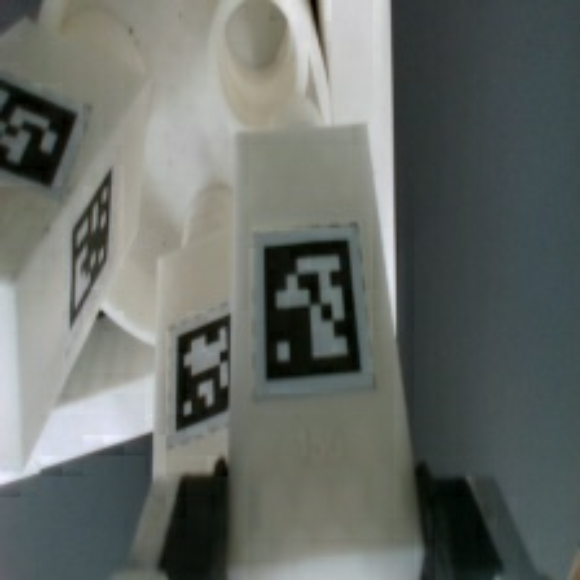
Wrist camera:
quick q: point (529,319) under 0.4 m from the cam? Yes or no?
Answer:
yes
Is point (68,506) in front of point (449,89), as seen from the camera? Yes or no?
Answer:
no
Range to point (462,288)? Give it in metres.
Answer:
0.22 m
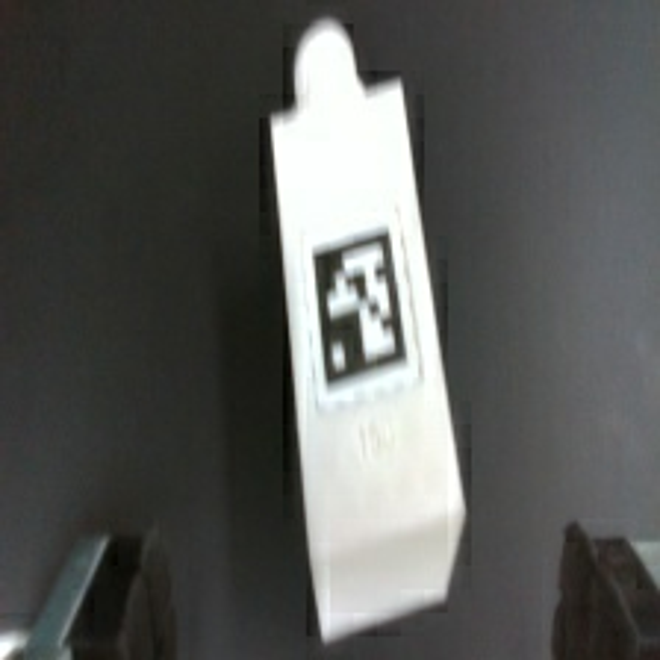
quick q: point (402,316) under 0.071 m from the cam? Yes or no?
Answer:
no
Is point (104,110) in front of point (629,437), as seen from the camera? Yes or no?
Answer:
no
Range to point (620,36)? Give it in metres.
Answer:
0.17 m
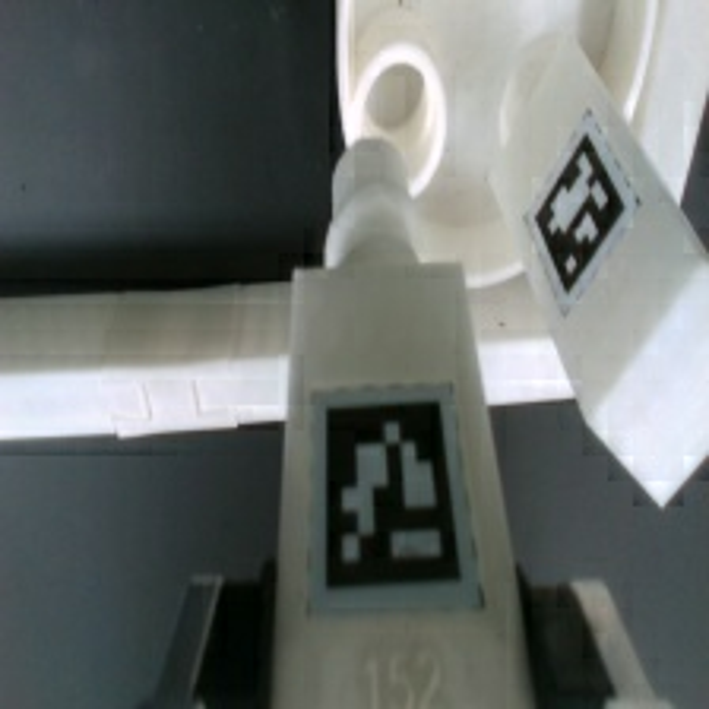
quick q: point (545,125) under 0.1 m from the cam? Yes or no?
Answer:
no
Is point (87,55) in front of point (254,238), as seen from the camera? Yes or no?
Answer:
yes
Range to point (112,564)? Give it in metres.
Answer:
0.29 m
